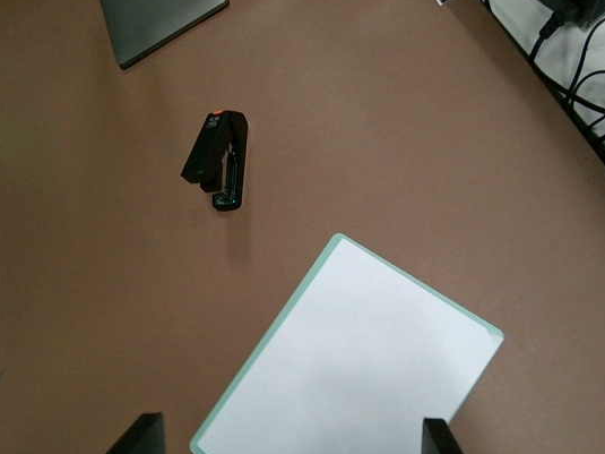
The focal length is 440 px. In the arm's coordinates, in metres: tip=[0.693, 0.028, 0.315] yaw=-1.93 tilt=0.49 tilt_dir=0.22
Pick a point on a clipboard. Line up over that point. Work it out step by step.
Clipboard: at (312, 435)
Where the gripper would land: (400, 408)
Error right in the picture ≈ -0.096 m
Error up in the picture ≈ -0.026 m
Picture right, in the arm's axes = (cos(yaw), sin(yaw)) = (cos(-1.93), sin(-1.93)) = (-0.352, -0.936)
Picture up, in the arm's axes = (-sin(yaw), cos(yaw)) = (0.936, -0.352)
Move = error right · picture right + error up · picture up = -0.096 · (-0.352, -0.936) + (-0.026) · (0.936, -0.352) = (0.009, 0.099) m
Goal = tip + move = (0.693, 0.028) + (0.009, 0.099) = (0.702, 0.127) m
Length of the move = √(0.009² + 0.099²) = 0.099 m
Lined up already (within 0.02 m)? 0.099 ≥ 0.02, so no
